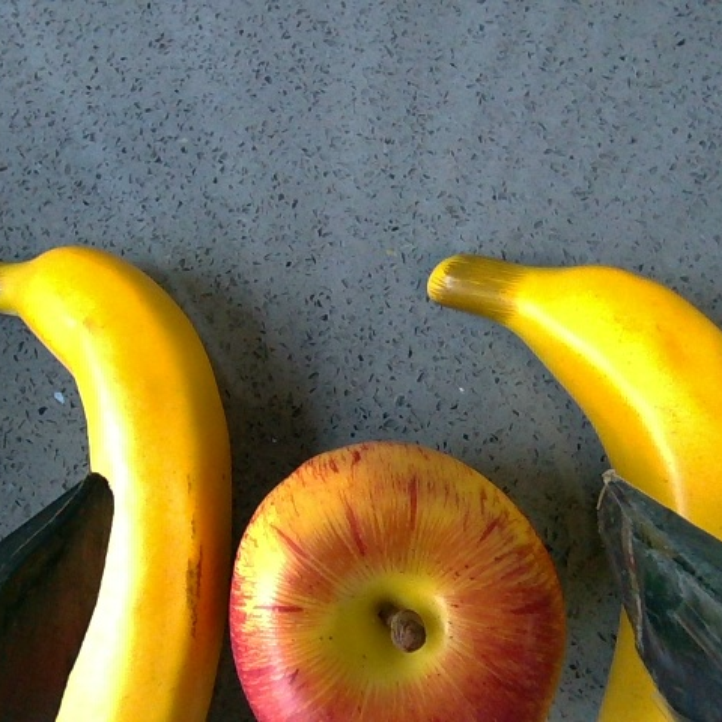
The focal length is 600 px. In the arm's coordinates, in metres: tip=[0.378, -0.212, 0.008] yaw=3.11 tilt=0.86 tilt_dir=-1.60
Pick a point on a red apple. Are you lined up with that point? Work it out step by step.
Red apple: at (397, 585)
Spot straight below the gripper: (338, 506)
Gap right in the picture ≈ 0.012 m
Gap up in the picture ≈ -0.015 m
Picture right, in the arm's axes = (cos(yaw), sin(yaw)) = (cos(3.11), sin(3.11)) = (-1.000, 0.032)
Picture up, in the arm's axes = (-sin(yaw), cos(yaw)) = (-0.032, -1.000)
Move = gap right · picture right + gap up · picture up = 0.012 · (-1.000, 0.032) + (-0.015) · (-0.032, -1.000) = (-0.012, 0.015) m
Goal = tip + move = (0.378, -0.212) + (-0.012, 0.015) = (0.366, -0.197) m
Distance to move = √((-0.012)² + 0.015²) = 0.019 m
Lined up (within 0.02 m)? 0.019 < 0.02, so yes
